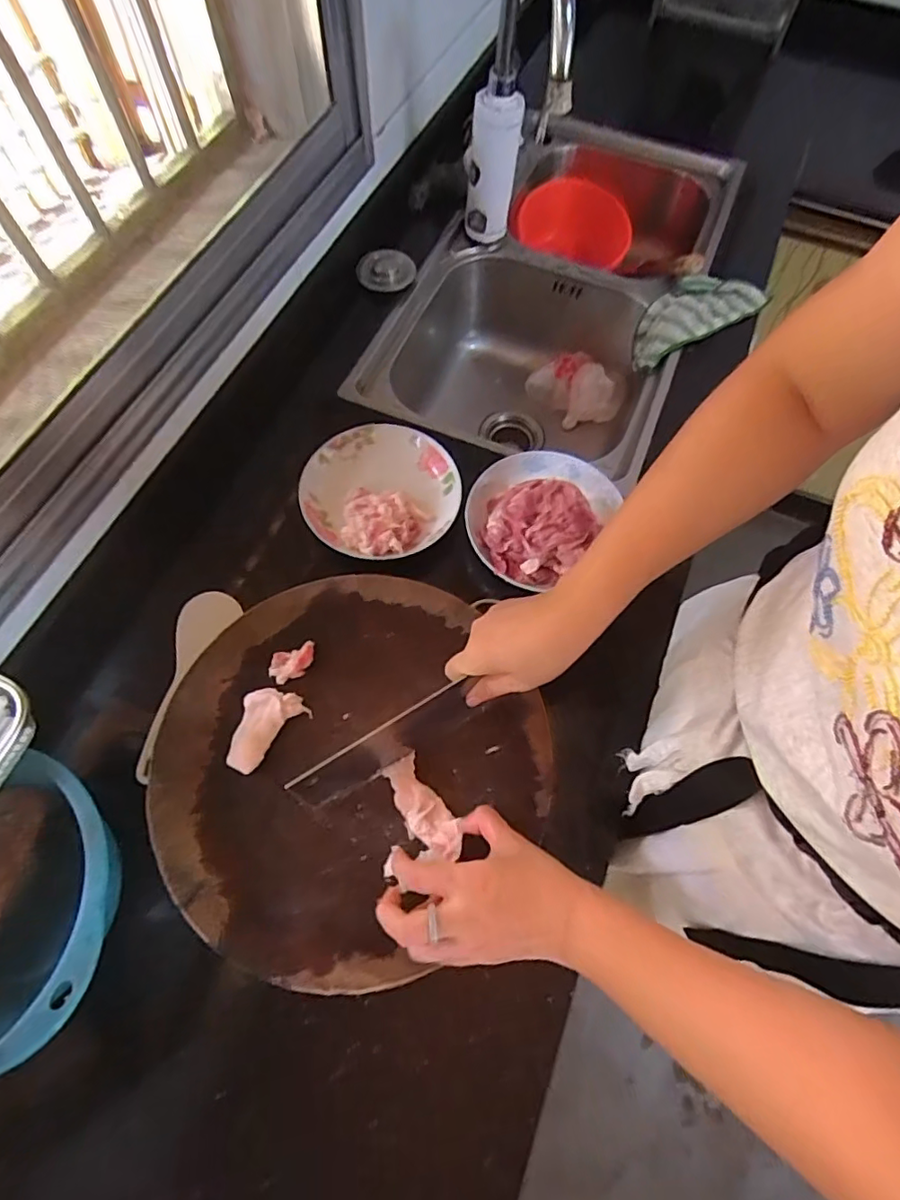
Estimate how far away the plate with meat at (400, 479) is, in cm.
63.8
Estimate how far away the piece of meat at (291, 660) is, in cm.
53.5
